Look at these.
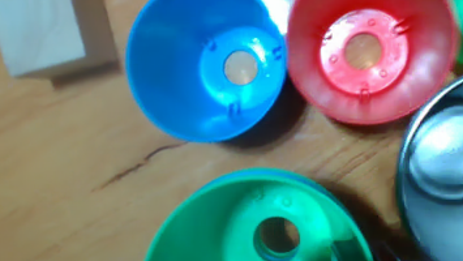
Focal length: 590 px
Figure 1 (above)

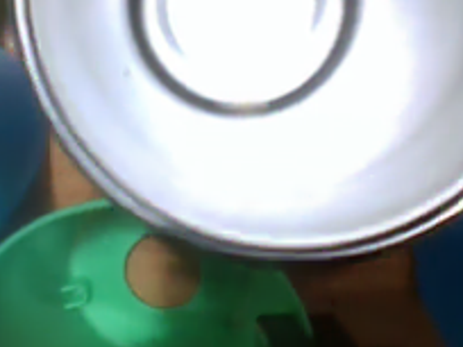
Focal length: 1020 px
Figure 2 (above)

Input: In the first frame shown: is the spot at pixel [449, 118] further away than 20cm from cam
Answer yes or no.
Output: yes
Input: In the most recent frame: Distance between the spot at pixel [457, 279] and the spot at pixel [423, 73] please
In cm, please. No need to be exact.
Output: 6cm
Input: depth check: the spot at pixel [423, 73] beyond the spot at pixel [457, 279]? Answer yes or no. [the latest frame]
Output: no
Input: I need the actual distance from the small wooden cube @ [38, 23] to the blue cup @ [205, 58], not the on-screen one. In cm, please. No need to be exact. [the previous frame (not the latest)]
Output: 10cm
